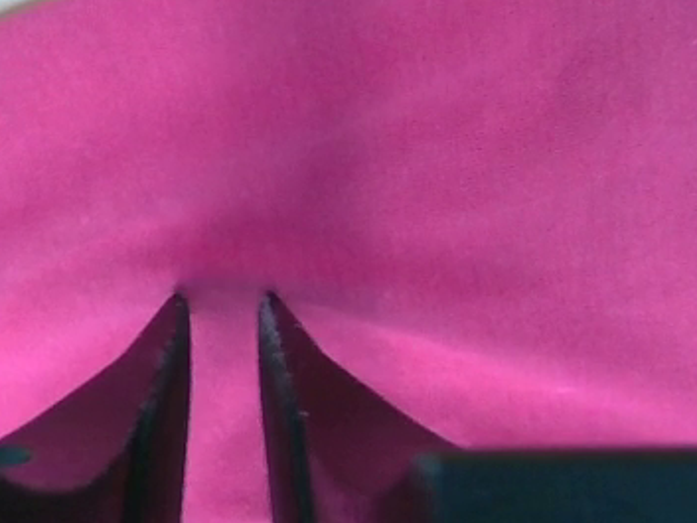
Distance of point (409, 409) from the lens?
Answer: 16.9 centimetres or so.
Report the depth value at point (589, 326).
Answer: I'd say 15.7 centimetres.
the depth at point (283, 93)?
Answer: Roughly 13.1 centimetres from the viewpoint.
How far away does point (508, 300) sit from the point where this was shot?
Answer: It's 15.4 centimetres away.
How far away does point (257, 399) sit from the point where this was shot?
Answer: 16.7 centimetres, roughly.
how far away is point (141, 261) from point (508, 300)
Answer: I get 7.2 centimetres.
